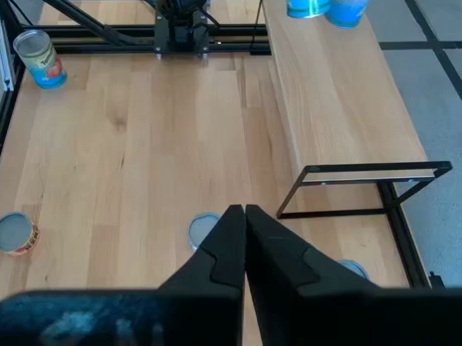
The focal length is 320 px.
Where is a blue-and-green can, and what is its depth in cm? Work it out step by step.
Location: (312, 4)
Edge pixels: (287, 2), (330, 2)
Size in the image = 330 - 287 = 43 px
True size: about 6.6 cm
Distance = focal length * true size / size in the image = 320 * 6.6 / 43 = 49.1 cm
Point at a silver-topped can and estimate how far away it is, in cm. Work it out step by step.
Location: (35, 51)
Edge pixels: (26, 66), (54, 52)
Size in the image = sqrt((54 - 26)^2 + (66 - 52)^2) = 31 px
True size: about 6.2 cm
Distance = focal length * true size / size in the image = 320 * 6.2 / 31 = 64.0 cm
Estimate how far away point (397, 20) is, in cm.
208.9
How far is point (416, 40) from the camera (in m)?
2.004
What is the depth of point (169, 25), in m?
0.711
